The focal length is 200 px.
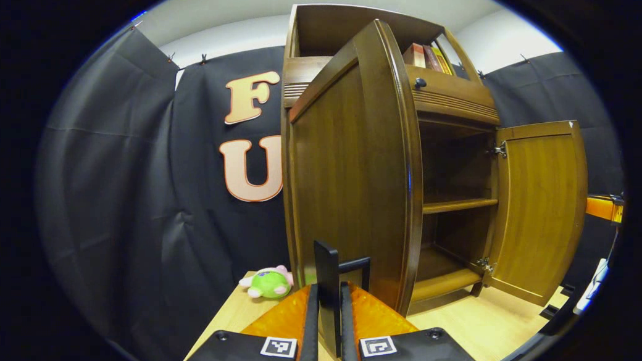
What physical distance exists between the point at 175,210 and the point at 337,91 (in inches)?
33.37

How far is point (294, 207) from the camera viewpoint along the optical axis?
0.37 metres

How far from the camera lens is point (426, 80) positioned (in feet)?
1.18

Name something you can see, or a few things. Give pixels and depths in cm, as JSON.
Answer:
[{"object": "green plush toy", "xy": [268, 281], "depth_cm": 55.0}]

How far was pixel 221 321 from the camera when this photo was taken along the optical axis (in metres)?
0.38

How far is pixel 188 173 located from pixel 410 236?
3.091ft

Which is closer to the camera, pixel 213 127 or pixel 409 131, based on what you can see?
pixel 409 131

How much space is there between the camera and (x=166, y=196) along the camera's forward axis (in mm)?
649

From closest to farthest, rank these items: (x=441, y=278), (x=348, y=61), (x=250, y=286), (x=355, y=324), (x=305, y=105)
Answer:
(x=355, y=324)
(x=348, y=61)
(x=305, y=105)
(x=441, y=278)
(x=250, y=286)

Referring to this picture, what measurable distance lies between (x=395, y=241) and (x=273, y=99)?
0.91 m

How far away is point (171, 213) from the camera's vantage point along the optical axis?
65.7 cm

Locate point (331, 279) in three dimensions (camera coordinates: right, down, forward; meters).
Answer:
(0.006, 0.067, 0.105)

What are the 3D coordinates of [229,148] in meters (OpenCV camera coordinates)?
(-0.422, -0.174, 0.833)

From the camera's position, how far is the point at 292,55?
416mm

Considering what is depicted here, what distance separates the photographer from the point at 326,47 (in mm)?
740

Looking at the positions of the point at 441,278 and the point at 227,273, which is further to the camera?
the point at 227,273

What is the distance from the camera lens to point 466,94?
36.1cm

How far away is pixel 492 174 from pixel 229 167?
1.00m
